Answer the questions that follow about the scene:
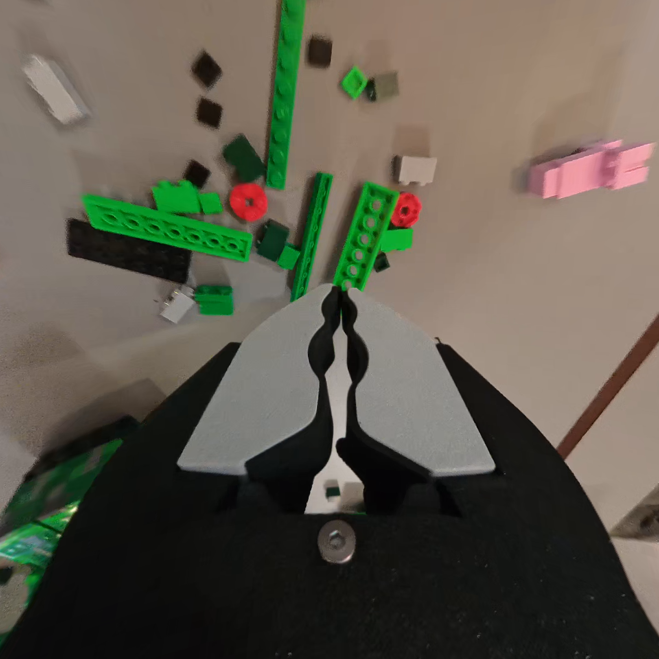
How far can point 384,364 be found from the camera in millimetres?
88

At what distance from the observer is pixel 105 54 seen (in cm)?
11.3

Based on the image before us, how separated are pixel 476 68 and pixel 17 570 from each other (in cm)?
44.1

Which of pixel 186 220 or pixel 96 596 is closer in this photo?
pixel 96 596

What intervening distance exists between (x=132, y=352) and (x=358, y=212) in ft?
0.459

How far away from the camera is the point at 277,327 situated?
4.00 inches

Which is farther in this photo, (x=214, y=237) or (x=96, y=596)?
(x=214, y=237)

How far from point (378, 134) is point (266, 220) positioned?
0.062 metres

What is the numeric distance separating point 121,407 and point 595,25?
296mm

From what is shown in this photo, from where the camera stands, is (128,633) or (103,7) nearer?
(128,633)

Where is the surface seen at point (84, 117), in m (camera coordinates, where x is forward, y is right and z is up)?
(0.122, -0.092, 0.080)

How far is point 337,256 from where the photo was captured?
0.166 m

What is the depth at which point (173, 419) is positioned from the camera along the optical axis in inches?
2.92

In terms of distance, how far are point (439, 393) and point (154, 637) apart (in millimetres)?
64

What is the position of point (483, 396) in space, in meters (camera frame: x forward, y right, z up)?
(0.078, 0.037, -0.016)

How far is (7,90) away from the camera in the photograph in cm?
11.5

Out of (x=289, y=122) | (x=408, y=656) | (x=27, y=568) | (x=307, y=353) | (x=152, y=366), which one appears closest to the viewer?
(x=408, y=656)

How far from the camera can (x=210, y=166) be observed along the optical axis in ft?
0.448

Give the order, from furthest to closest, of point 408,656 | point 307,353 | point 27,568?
point 27,568, point 307,353, point 408,656

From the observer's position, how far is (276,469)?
2.66 inches

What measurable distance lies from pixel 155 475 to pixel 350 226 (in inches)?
4.86

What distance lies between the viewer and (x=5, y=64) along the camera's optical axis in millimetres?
111

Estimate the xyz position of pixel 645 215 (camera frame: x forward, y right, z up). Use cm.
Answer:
(17.6, 17.8, 6.4)
